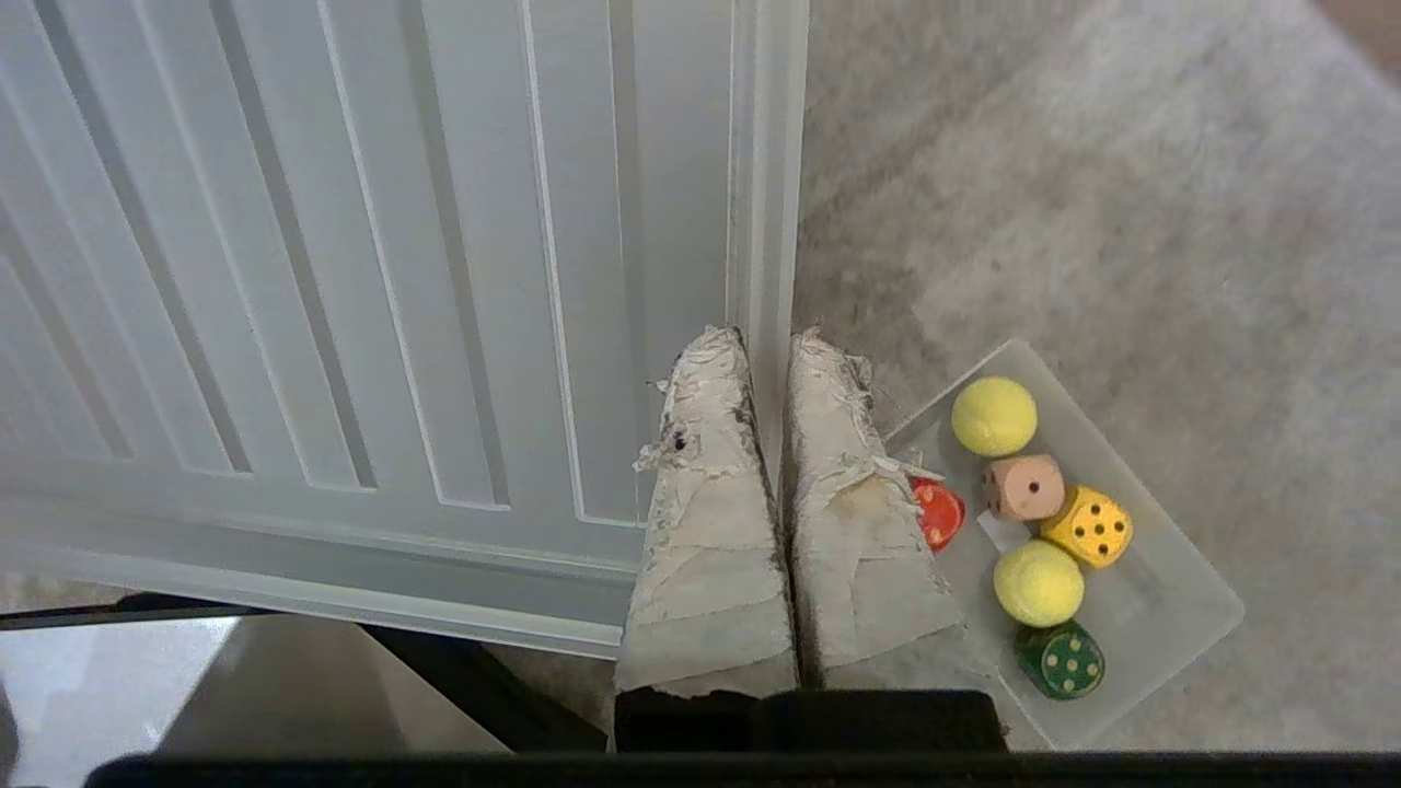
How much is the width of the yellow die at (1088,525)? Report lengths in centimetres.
Approx. 5.3 cm.

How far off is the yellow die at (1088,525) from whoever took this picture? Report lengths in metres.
Approx. 0.545 m.

